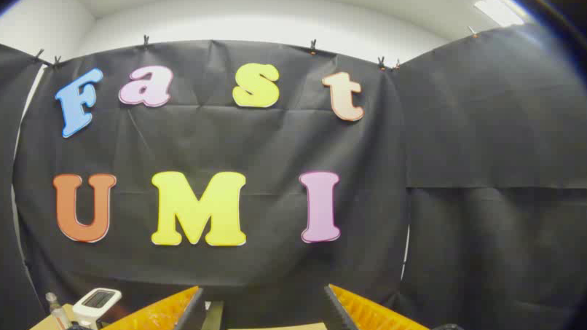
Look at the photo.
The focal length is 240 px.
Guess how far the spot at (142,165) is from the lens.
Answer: I'd say 738 millimetres.
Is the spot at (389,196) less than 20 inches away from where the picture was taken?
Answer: No.
